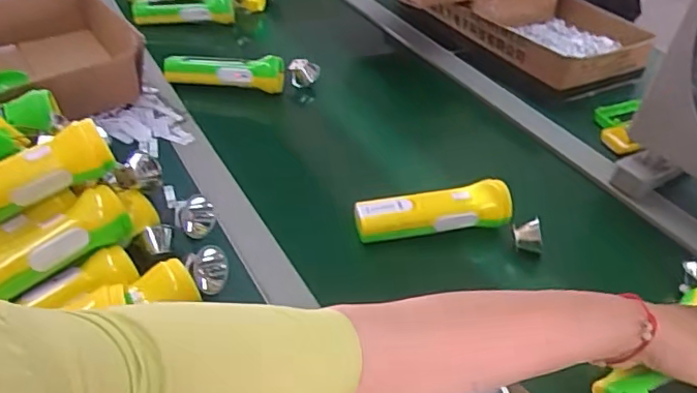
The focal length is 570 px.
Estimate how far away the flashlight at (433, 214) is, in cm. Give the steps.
Edge pixels: (356, 227), (512, 199)
Actual span ~ 17.0 cm
Span in the image = sqrt((512 - 356)**2 + (227 - 199)**2) = 158 px
Distance from the camera = focal length * actual span / span in the image = 570 * 17.0 / 158 = 61.3 cm
